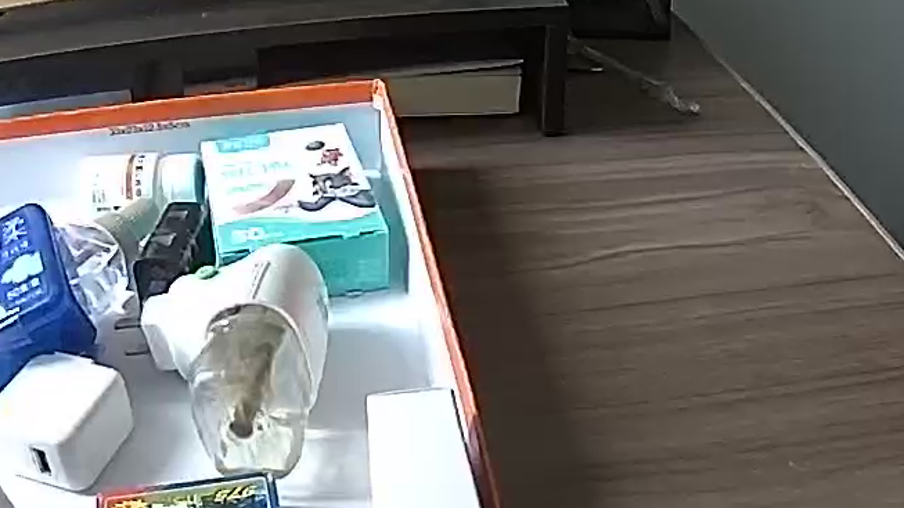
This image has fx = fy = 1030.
Prompt: If the mosquito-liquid heater should be pushed toward the white charger cube at (57, 429), do the fingers go on its right or left side in the camera image?
Response: Right

Prompt: Tap the white charger cube at (57, 429) on its side farthest from the mosquito-liquid heater. Does it scoot left or right as the camera sees it?
Response: Right

Prompt: Viewed upside down, would the white charger cube at (57, 429) look higher in the photo than the mosquito-liquid heater?
Response: Yes

Prompt: Assuming x increases rightward, does the teal box at (310, 209) have a smaller x-coordinate than the image's centre pixel?
Response: Yes

